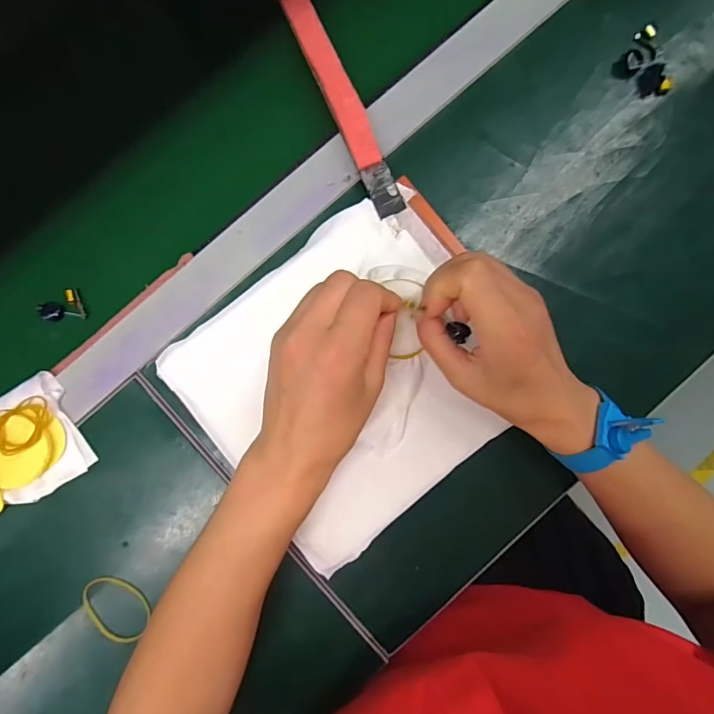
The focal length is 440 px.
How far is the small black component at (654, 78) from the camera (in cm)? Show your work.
Edge pixels: (635, 82), (672, 82)
True span ≈ 3.0 cm
Apparent span = 672 - 635 = 37 px
Depth = focal length · true span / apparent span = 440 · 3.0 / 37 = 35.7 cm
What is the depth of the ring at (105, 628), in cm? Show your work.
Edge pixels: (82, 606), (151, 606)
True span ≈ 5.5 cm
Apparent span = 151 - 82 = 69 px
Depth = focal length · true span / apparent span = 440 · 5.5 / 69 = 35.1 cm
